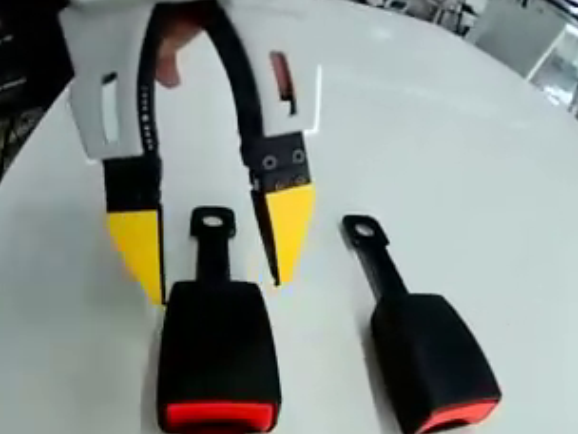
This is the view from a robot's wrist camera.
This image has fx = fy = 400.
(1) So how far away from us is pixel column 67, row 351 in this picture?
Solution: 17.1 cm
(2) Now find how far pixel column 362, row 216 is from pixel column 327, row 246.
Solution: 4.0 cm
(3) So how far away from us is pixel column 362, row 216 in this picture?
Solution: 28.5 cm
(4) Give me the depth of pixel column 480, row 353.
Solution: 17.9 cm
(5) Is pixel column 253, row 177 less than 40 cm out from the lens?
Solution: yes
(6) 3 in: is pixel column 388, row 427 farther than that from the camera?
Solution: yes
